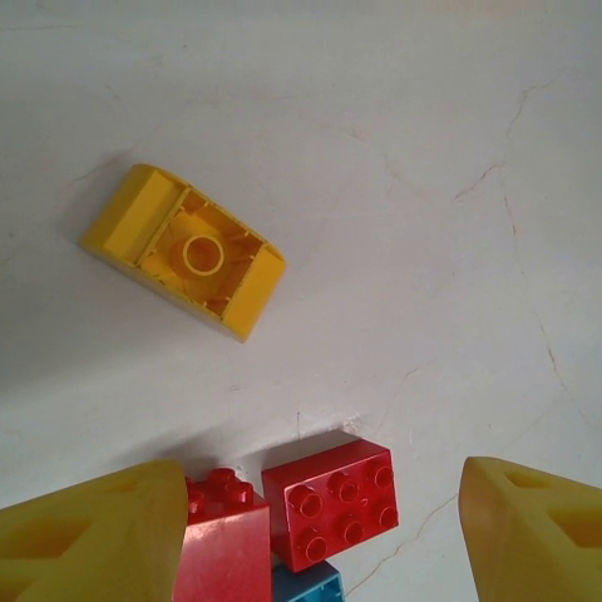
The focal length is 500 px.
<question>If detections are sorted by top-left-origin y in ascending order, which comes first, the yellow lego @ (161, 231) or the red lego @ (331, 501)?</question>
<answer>the yellow lego</answer>
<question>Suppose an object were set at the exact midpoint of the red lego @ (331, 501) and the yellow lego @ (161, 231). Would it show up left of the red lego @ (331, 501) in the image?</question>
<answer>yes</answer>
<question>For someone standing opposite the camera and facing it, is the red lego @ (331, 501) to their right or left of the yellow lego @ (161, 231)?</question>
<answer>left</answer>
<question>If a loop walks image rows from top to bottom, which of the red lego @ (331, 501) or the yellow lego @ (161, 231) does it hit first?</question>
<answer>the yellow lego</answer>
